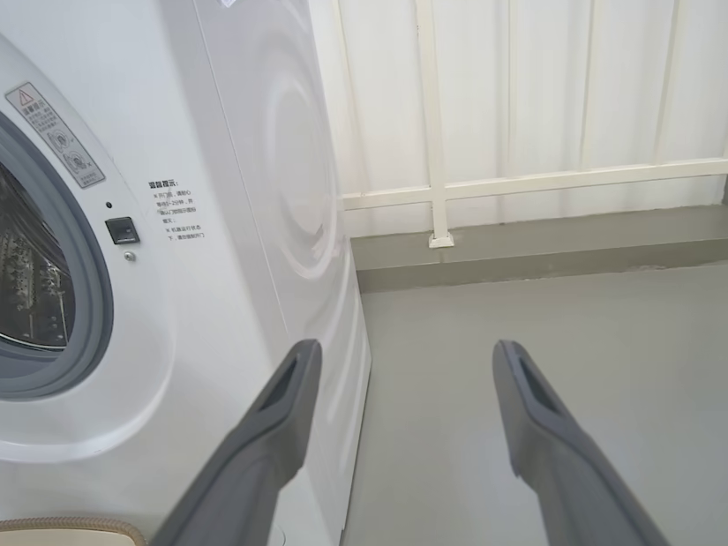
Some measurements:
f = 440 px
(1) Between the white railing near 579,174 and the washing machine near 227,141, how far is it (centimeters)?
Solution: about 93.1 cm
(2) please estimate depth for the spot at pixel 112,337
In centimeters, please.
Solution: about 40.8 cm
(3) What's the depth to the white railing near 579,174 (centimeters)?
Solution: about 100.8 cm
